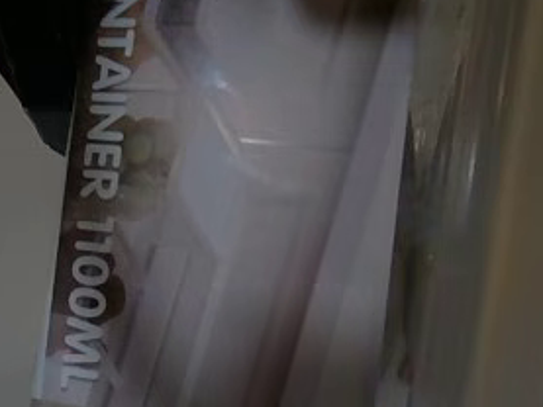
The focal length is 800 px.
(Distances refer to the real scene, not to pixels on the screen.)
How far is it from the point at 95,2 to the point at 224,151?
2.1 cm

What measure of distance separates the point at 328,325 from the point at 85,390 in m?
0.028

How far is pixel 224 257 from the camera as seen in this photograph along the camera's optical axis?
81 mm

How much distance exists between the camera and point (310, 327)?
0.265 ft

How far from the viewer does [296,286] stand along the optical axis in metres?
0.081

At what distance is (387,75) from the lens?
8.1 cm

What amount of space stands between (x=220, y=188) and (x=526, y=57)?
0.031 m

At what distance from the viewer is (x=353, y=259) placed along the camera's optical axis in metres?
0.080

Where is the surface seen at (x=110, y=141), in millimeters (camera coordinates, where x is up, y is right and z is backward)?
(6, -17, -83)

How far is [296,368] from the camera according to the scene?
81 millimetres

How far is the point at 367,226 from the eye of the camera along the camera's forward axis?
80mm

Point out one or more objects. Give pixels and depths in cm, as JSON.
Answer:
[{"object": "storage container", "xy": [238, 372], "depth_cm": 8.2}]

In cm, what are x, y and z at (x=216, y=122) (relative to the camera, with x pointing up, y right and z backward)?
(0.8, -0.6, -8.1)

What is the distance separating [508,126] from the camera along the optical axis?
6.8 centimetres
